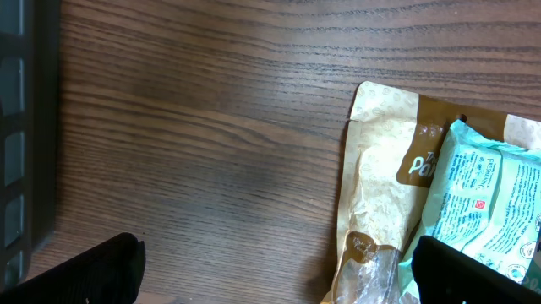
If the camera turned away from the teal pack at pixel x=482, y=211 by mistake, from which edge of the view would the teal pack at pixel x=482, y=211 leave, right or left?
(1) right
(2) left
1

If the tan snack bag at pixel x=401, y=122 were pushed sideways toward the image's middle, would it go right or left?
(1) right
(2) left
2

